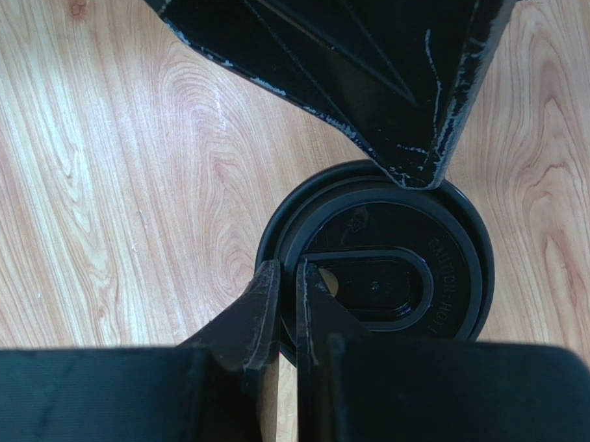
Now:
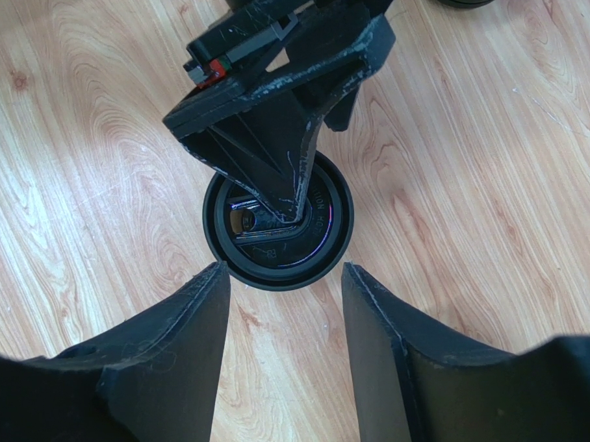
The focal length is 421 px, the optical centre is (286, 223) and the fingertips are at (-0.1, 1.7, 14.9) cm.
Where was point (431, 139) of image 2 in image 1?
out of view
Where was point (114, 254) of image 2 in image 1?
[168, 252]
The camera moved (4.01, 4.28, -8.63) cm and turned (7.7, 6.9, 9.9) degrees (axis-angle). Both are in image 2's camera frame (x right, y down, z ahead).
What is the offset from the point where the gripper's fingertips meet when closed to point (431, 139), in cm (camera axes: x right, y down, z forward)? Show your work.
Match in image 1: out of view, so can't triangulate
Depth by eye ≈ 36.4 cm
Right of the camera = (x - centre x) × depth / focal length = (431 - 286) × 36.4 / 421 = 12.5 cm
Down from the camera = (y - centre y) × depth / focal length = (139 - 223) × 36.4 / 421 = -7.3 cm
From the fingertips = (right, down, depth) - fingertips = (12.5, -7.3, 36.4) - (-0.1, 1.7, 14.9) = (12.6, -9.0, 21.5) cm
Between the fingers? no
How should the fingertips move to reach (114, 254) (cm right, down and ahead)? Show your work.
Match in image 1: (168, 252)
Lens distortion: small
Without the rotation = (168, 252) rotated by (-7.7, -6.9, -9.9) degrees = (120, 338)
Disparity in y = 338 - 254 = 84 px
Pixels from centre = 338 - 223 = 115 px
Depth = (focal length × move down - pixels from centre × move ahead) / disparity = (421 × 4.28 - 115 × (-8.63)) / 84 = (1801.88 - (-992.45)) / 84 = 2794.33 / 84 = 33.3 cm
Right of the camera = (x - centre x) × depth / focal length = (114 - 286) × 33.3 / 421 = -13.6 cm
Down from the camera = (y - centre y) × depth / focal length = (254 - 223) × 33.3 / 421 = 2.5 cm
From the fingertips = (right, down, depth) - fingertips = (-13.6, 2.5, 33.3) - (-0.1, 1.7, 14.9) = (-13.5, 0.8, 18.4) cm
Between the fingers? no
